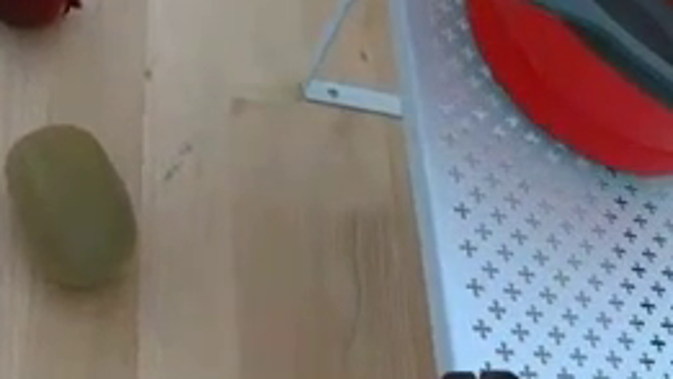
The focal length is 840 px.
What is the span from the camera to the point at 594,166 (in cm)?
35.0

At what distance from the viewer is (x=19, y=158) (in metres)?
0.369

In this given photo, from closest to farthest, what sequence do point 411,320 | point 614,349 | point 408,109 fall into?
1. point 614,349
2. point 408,109
3. point 411,320

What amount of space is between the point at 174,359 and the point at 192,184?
9.7 cm

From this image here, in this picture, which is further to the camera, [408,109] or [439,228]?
[408,109]

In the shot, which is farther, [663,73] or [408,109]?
[408,109]

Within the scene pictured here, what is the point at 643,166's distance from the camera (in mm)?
341

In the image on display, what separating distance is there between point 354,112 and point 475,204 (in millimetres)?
201

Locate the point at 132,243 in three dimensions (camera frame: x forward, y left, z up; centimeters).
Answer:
(37.6, 9.0, -2.5)

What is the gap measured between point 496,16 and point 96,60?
22.8 cm

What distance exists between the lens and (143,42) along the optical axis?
474 millimetres

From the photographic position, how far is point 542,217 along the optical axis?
323 mm

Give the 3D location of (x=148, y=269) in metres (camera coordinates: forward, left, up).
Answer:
(0.403, 0.089, -0.039)

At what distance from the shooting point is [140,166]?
0.432 meters

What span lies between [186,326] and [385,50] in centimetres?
23.5

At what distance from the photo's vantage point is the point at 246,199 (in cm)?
44.3

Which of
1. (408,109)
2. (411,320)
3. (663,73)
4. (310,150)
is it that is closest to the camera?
(663,73)

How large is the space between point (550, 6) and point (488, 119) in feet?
0.276

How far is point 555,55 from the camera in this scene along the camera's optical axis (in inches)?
11.95

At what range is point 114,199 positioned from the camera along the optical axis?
37.1 centimetres

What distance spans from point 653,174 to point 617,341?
0.086 meters

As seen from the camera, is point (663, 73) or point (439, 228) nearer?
point (663, 73)

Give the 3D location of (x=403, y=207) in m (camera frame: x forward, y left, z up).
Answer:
(0.480, -0.040, -0.011)
